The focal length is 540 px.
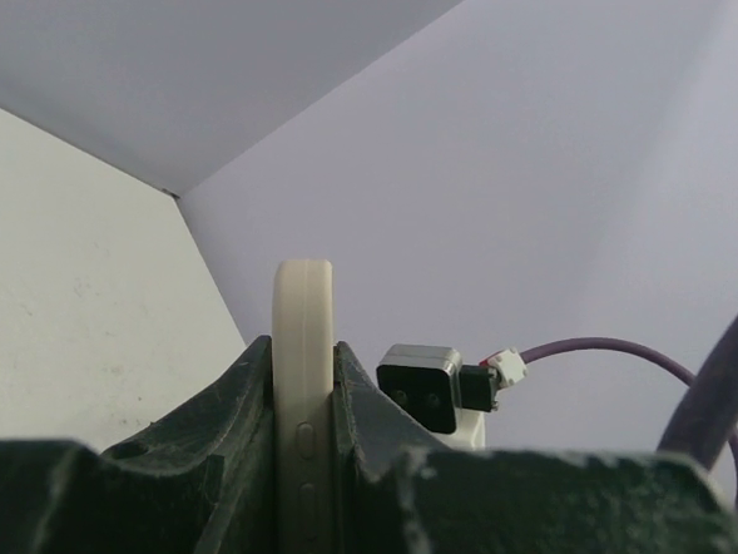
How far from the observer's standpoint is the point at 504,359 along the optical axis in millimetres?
300

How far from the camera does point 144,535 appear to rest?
4.6cm

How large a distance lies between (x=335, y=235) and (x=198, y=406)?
31.63 inches

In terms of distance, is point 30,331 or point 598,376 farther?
point 598,376

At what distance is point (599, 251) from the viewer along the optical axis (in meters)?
0.806

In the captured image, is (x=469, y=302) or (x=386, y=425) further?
(x=469, y=302)

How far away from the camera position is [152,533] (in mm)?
48

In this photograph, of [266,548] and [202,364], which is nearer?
[266,548]

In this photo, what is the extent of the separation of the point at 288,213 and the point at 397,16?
351 mm

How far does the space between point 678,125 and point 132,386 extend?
0.810 meters

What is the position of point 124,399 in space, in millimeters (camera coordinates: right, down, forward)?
(-230, 115, 490)

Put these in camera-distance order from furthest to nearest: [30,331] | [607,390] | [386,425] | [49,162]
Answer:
[607,390], [49,162], [30,331], [386,425]

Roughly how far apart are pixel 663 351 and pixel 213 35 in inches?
28.88

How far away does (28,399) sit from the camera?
0.385m

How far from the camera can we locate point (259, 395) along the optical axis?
100 mm

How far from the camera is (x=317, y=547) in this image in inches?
3.63

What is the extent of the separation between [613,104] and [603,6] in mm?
162

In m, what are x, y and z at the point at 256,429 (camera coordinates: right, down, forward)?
(-0.019, 0.026, 0.090)

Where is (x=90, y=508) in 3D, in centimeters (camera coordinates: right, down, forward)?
(-2.0, 1.6, 3.6)

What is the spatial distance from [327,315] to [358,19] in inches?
31.70

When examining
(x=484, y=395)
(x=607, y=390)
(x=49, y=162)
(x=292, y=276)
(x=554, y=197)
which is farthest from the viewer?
(x=554, y=197)

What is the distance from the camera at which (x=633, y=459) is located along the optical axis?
3.5 cm

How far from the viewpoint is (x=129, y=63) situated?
65.7 cm
